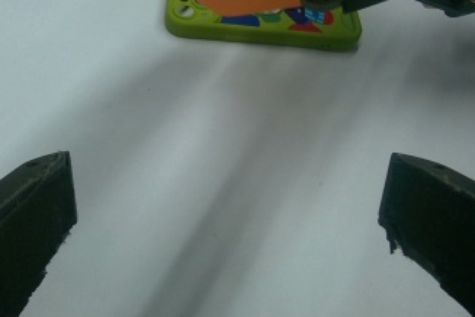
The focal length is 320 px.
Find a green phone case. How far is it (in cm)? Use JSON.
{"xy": [269, 29], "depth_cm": 23.4}
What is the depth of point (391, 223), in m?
0.084
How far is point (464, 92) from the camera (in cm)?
23.3
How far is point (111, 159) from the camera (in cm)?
19.3
